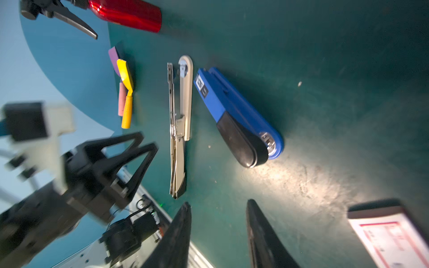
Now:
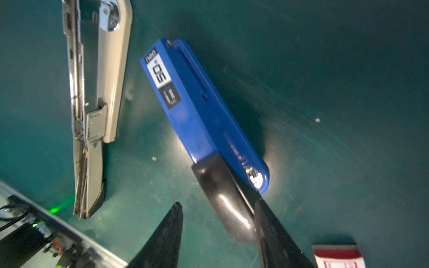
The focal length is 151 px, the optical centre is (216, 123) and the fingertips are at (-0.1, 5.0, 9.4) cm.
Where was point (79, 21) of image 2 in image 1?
[172, 75]
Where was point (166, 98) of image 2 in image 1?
[203, 93]
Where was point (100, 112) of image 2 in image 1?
[181, 119]
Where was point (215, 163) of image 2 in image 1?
[225, 118]
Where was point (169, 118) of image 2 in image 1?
[205, 104]
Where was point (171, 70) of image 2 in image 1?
[204, 79]
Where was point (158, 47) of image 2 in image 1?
[198, 72]
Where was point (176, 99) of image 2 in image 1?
[206, 92]
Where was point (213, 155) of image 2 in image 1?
[223, 114]
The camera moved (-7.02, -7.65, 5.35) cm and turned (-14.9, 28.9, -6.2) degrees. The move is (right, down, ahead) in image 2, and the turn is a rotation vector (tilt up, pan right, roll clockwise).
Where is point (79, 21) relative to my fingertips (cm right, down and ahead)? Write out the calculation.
In image 1: (172, 75)
Lens distortion: small
With the camera's turn undone = (172, 75) rotated by (14.9, -28.9, 6.2) degrees = (57, -18)
Disparity in y = -18 - 21 = -39 px
Pixels from centre = -18 - 123 = -141 px
Depth = (focal length * move down - pixels from centre * move ahead) / disparity = (151 * (-7.65) - (-141) * 5.35) / (-39) = (-1155.15 - (-754.35)) / (-39) = -400.8 / (-39) = 10.3 cm
Right of the camera ≈ -9.4 cm
Down from the camera ≈ -6.4 cm
Offset = (right, down, depth) - fingertips = (-9.4, -6.4, 10.3) - (-0.1, 5.0, 9.4) = (-9.3, -11.4, 0.9) cm
Would closing now pinch that exact spot? no
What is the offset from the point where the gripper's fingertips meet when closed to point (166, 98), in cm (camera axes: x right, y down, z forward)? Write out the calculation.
In image 1: (203, 93)
Lens distortion: small
With the camera's turn undone = (203, 93) rotated by (14.9, -28.9, 6.2) degrees = (115, 30)
Disparity in y = 30 - 98 = -68 px
Pixels from centre = 30 - 123 = -93 px
Depth = (focal length * move down - pixels from centre * move ahead) / disparity = (151 * (-7.65) - (-93) * 5.35) / (-68) = (-1155.15 - (-497.55)) / (-68) = -657.6 / (-68) = 9.7 cm
Right of the camera = (x - centre x) * depth / focal length = (166 - 216) * 9.7 / 151 = -3.2 cm
Down from the camera = (y - centre y) * depth / focal length = (98 - 123) * 9.7 / 151 = -1.6 cm
Offset = (right, down, depth) - fingertips = (-3.2, -1.6, 9.7) - (-0.1, 5.0, 9.4) = (-3.1, -6.6, 0.3) cm
Would closing now pinch that exact spot? no
